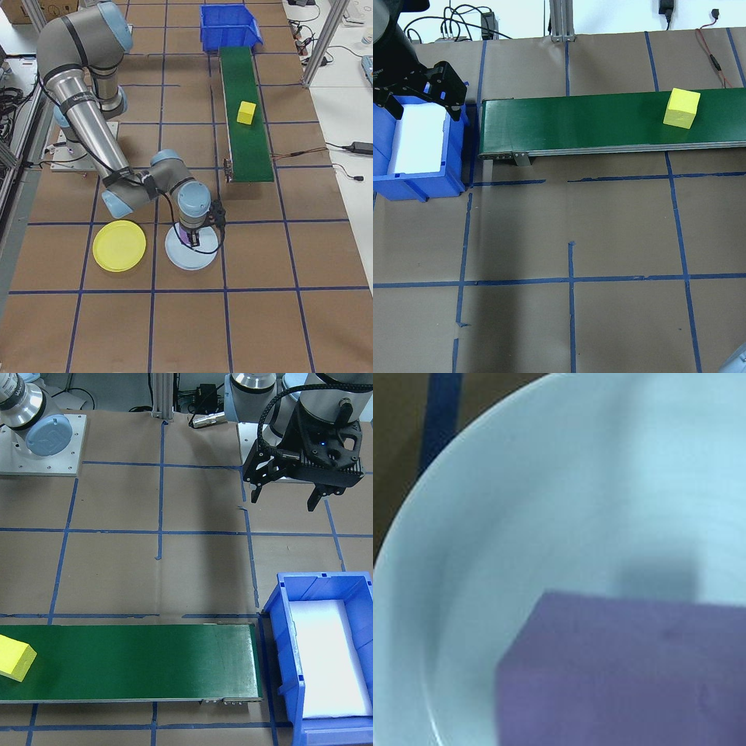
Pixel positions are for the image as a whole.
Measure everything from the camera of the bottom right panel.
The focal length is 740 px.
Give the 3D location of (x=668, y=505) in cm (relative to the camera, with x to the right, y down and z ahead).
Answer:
(3.4, -1.7, 22.7)

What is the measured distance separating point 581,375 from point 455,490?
0.051 metres

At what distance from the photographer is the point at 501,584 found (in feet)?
0.775

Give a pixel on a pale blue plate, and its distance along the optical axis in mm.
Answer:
(708, 503), 226 mm

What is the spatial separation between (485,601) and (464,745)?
48 millimetres

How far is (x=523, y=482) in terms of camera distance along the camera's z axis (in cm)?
22.8

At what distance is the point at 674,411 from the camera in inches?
8.60

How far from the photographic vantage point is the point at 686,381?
0.213m

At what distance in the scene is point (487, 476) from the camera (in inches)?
8.84

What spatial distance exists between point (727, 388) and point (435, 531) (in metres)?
0.098

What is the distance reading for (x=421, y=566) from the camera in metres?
0.230

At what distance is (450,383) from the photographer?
0.233m

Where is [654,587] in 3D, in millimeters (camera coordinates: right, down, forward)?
(30, 9, 233)

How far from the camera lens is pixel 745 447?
0.220 meters
